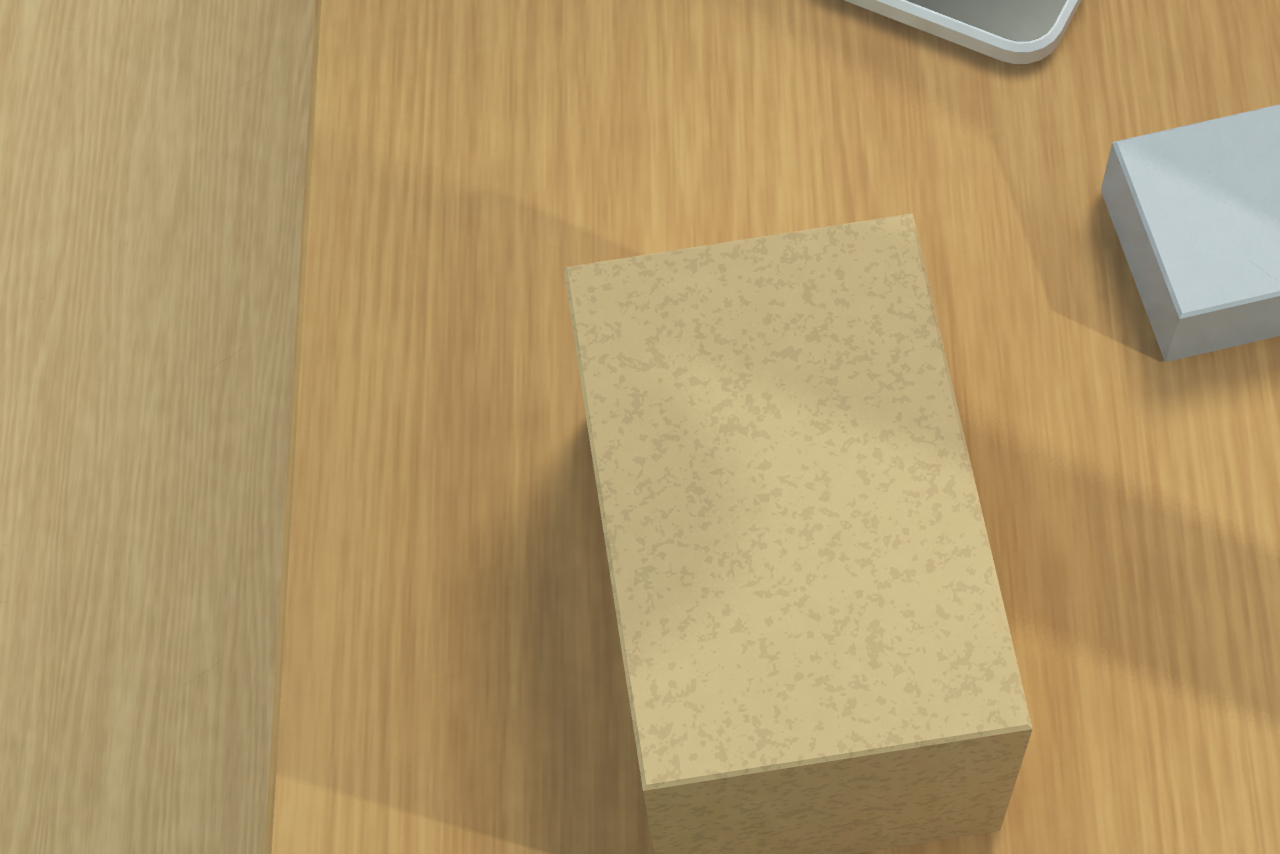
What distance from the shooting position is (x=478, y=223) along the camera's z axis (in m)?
0.549

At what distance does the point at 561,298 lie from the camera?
539 millimetres

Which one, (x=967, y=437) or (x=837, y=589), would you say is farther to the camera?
(x=967, y=437)

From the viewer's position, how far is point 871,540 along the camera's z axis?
0.433 meters

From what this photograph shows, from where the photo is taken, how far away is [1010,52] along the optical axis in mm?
555

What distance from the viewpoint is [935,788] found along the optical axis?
1.449 feet

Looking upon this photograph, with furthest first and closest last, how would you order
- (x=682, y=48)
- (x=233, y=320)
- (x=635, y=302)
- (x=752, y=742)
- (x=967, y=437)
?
(x=233, y=320), (x=682, y=48), (x=967, y=437), (x=635, y=302), (x=752, y=742)

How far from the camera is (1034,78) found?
1.831 ft

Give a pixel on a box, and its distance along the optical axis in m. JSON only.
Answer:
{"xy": [796, 546], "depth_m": 0.434}

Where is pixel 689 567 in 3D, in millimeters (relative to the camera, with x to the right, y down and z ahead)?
(9, 27, 433)

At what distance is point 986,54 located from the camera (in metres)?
0.560

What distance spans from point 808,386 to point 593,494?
84 mm

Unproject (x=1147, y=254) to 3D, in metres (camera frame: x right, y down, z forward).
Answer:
(0.114, -0.039, 0.516)

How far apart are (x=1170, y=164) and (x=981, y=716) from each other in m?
0.163

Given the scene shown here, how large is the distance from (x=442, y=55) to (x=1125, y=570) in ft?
0.691

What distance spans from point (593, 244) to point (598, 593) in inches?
3.51

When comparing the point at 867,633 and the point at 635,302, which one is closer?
the point at 867,633

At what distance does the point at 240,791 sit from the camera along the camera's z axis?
3.753 ft
